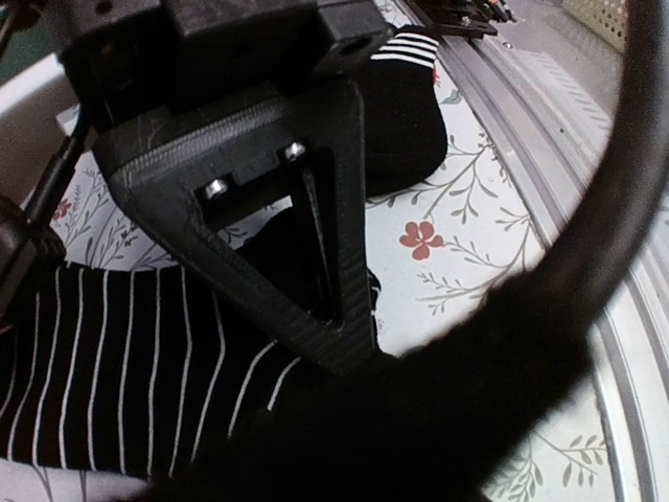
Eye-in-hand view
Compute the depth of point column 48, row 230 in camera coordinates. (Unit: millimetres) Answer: The depth is 76 mm.
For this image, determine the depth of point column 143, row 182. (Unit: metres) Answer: Depth: 0.063 m.
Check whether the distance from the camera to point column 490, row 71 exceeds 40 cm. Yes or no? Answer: No
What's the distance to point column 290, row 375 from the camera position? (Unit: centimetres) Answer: I'd say 10.4 cm.
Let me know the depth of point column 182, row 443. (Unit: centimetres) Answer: Looks like 9.0 cm.
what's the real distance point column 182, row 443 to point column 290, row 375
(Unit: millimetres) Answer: Around 41 mm, point to point.
